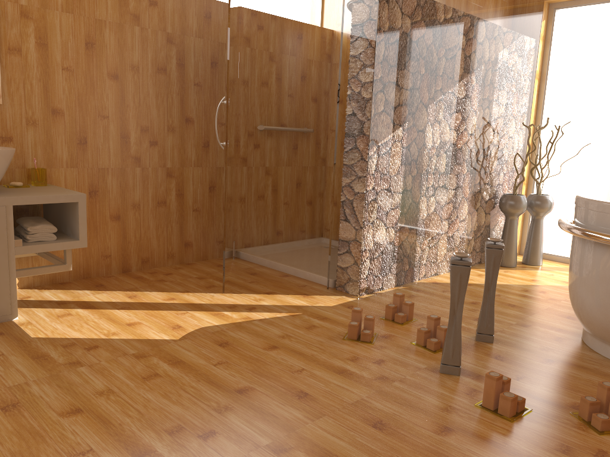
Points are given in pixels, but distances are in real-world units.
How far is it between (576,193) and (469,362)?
2544 mm

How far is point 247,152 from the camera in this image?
3841 mm

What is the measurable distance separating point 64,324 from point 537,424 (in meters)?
1.99

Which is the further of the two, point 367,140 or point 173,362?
point 367,140

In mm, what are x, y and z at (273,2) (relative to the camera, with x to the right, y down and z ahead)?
(-240, -1706, 3975)

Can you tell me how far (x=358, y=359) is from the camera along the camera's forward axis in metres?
2.17

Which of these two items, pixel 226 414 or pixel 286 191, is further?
pixel 286 191

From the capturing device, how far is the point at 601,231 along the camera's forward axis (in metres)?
2.16

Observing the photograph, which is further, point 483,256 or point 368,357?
point 483,256

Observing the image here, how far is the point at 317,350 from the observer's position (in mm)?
2245

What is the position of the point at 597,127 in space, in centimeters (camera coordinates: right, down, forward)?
(221, -76, 398)

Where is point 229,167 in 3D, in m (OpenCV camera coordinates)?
(-0.43, -0.35, 3.00)

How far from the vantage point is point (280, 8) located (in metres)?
4.03

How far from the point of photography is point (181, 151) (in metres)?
3.47

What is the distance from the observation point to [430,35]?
307 cm

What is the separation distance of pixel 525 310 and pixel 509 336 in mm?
489

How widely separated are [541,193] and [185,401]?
3.28m

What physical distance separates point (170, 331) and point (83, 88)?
1.52m

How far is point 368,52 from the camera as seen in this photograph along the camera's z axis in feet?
9.16

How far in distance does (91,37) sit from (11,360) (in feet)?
6.01

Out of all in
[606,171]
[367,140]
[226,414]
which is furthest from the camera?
[606,171]

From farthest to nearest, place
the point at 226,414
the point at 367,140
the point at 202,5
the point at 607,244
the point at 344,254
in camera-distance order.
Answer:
the point at 202,5, the point at 344,254, the point at 367,140, the point at 607,244, the point at 226,414

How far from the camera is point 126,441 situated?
1.53 metres
